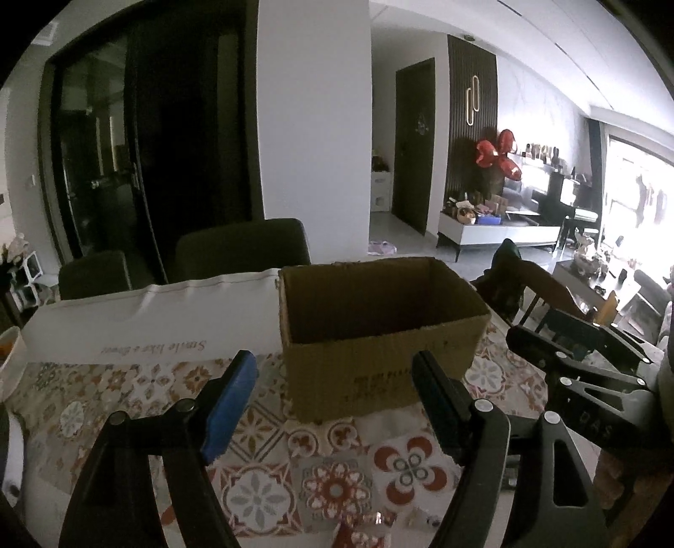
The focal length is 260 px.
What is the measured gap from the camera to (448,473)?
228mm

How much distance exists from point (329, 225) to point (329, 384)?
49.38 inches

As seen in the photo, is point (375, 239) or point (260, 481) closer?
point (260, 481)

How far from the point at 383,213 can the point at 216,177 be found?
2.69 m

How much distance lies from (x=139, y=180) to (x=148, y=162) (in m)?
0.11

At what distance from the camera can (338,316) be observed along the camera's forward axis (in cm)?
38.7

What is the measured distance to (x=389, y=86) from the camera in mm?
2733

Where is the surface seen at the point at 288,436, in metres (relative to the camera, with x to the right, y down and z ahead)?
(-0.057, 0.189, 0.285)

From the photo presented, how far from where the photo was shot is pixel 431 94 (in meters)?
2.03

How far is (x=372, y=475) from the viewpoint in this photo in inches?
9.39

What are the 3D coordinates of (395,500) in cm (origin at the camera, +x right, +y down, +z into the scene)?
(6.8, 23.6, 20.8)

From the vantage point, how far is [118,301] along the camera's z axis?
529 millimetres

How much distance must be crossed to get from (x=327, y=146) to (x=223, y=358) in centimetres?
116.5

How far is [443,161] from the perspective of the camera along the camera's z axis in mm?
2183

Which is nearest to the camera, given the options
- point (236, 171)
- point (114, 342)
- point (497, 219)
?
point (114, 342)

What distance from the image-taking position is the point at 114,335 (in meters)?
0.42

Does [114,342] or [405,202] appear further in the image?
[405,202]

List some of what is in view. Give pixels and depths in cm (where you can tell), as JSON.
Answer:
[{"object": "white bowl", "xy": [12, 358]}, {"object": "open brown cardboard box", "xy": [379, 337], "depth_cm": 22.8}, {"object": "red snack wrapper", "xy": [362, 538]}]
